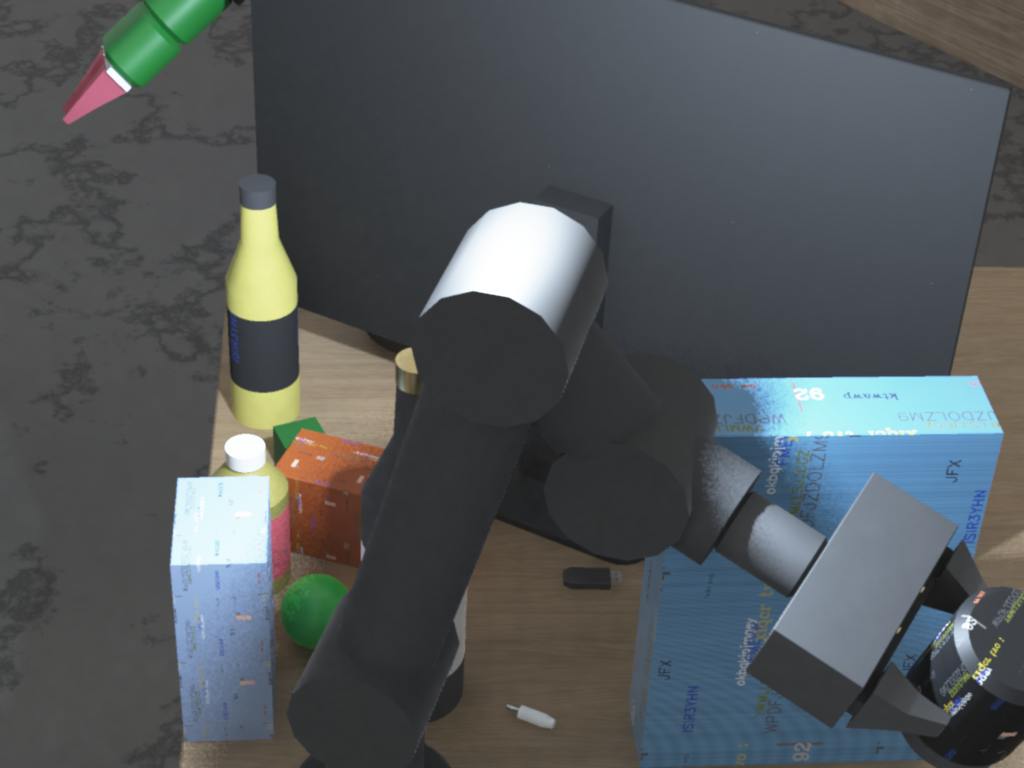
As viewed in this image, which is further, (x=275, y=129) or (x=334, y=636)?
(x=275, y=129)

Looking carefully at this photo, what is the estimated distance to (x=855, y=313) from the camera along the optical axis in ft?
4.697

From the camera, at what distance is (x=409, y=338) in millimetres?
1667

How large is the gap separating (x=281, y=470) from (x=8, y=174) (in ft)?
8.335

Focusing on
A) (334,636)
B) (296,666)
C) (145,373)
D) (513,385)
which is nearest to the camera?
(513,385)

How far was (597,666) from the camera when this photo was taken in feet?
4.848

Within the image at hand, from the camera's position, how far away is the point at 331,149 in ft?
5.248

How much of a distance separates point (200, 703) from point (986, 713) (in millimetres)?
568

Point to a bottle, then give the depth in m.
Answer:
[262, 314], 1.626 m

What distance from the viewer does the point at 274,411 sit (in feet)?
5.539

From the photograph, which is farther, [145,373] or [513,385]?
[145,373]

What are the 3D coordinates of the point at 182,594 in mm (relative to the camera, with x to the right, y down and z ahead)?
(-223, 143, 1312)

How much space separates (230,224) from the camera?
3764 millimetres

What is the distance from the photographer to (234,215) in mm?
3792

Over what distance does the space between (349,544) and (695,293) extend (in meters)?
0.339

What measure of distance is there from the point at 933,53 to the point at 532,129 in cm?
321.6

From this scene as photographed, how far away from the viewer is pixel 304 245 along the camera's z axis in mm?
1671

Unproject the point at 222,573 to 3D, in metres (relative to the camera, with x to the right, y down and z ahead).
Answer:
(-0.195, 0.128, 1.304)
